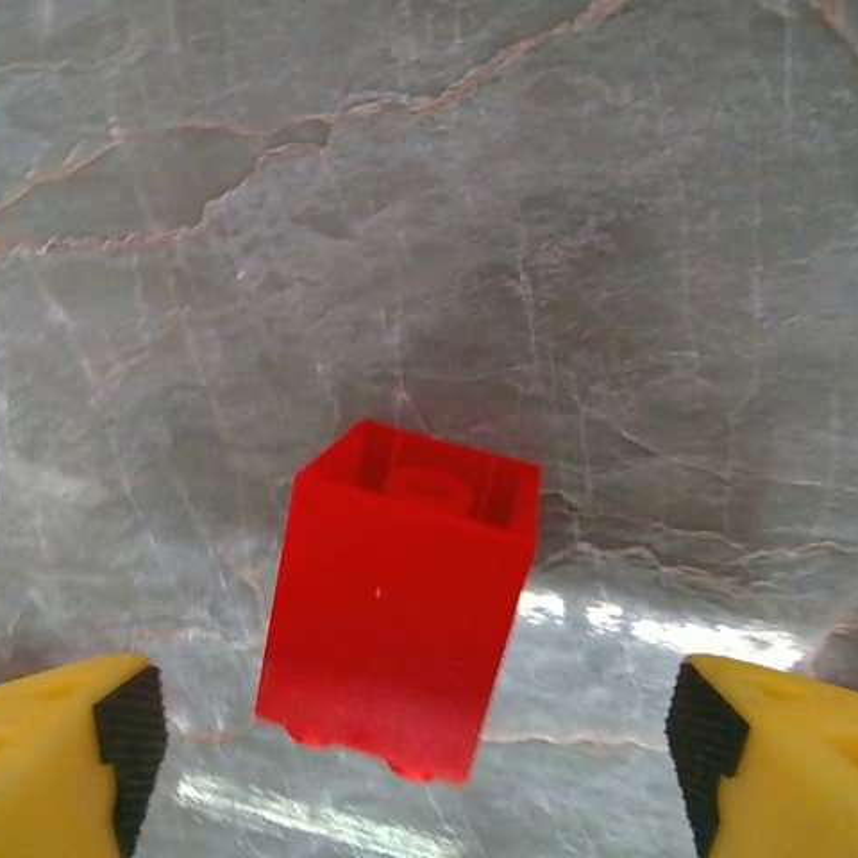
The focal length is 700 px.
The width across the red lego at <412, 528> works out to 3.1 cm.
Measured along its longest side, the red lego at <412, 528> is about 4.7 cm.
